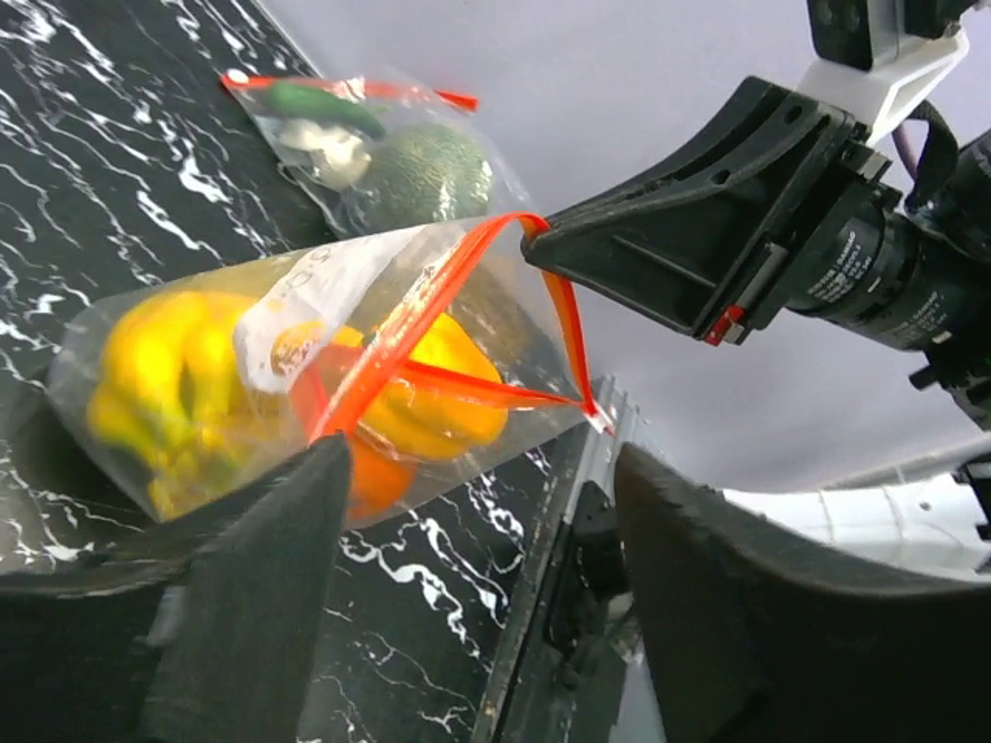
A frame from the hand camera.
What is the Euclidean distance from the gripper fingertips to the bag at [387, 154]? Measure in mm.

437 mm

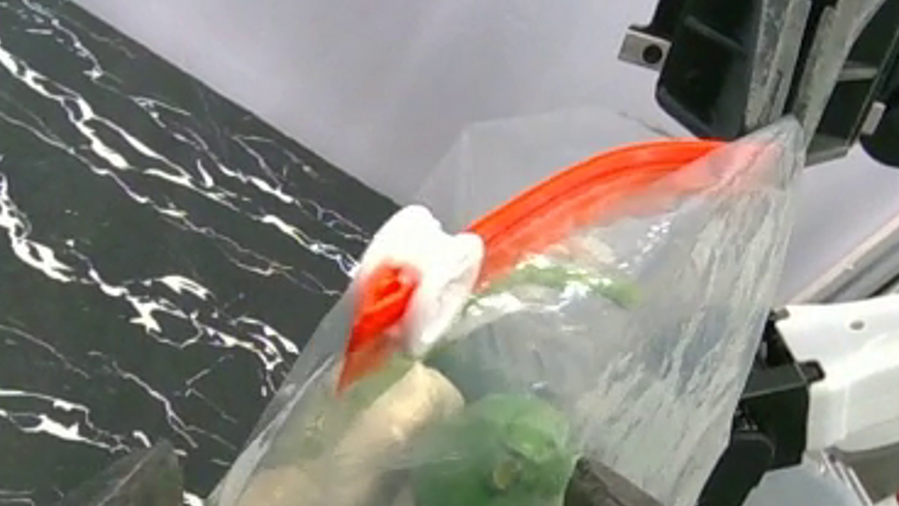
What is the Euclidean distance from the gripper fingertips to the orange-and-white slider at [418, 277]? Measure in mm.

34 mm

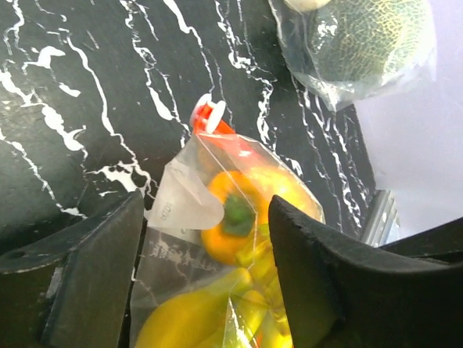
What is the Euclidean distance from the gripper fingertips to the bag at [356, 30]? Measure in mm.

252 mm

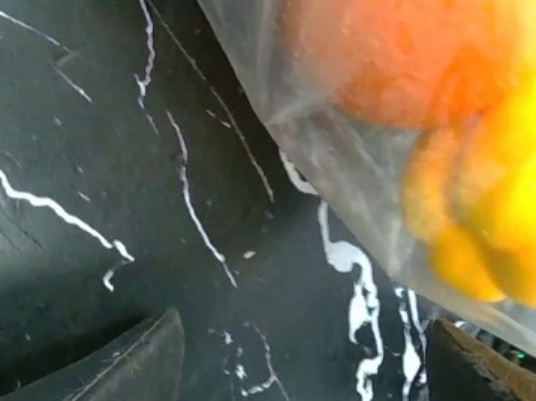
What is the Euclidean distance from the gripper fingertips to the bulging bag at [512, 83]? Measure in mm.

77 mm

